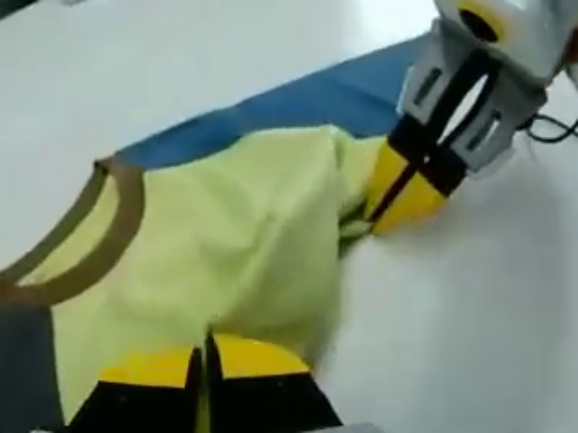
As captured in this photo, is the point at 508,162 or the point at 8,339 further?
the point at 508,162

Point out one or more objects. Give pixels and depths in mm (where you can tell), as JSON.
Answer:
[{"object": "yellow-green T-shirt", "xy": [185, 256]}, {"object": "cable", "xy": [566, 120]}, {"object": "brown collar", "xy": [67, 256], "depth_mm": 209}, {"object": "blue template", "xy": [330, 102], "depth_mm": 336}]

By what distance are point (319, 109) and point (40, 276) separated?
0.255 meters

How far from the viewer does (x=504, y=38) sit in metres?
0.143

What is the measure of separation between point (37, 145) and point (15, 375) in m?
0.228

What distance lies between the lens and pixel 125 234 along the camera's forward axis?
8.85 inches

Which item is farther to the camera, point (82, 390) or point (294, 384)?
point (82, 390)

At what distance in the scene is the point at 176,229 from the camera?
0.226m

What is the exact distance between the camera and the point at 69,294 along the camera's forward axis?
0.631 ft

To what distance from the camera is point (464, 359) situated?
0.179 meters

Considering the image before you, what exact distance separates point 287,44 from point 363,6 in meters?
0.212

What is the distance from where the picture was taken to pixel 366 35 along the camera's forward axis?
1.501ft

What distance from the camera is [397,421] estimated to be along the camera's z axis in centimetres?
16.0

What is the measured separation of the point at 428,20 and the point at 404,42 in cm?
12.3

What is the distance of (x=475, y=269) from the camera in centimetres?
21.7

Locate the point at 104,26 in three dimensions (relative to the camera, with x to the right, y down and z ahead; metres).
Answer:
(-0.293, -0.312, 0.522)

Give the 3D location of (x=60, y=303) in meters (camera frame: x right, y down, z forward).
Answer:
(-0.125, 0.054, 0.188)

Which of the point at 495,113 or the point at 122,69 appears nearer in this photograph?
the point at 495,113
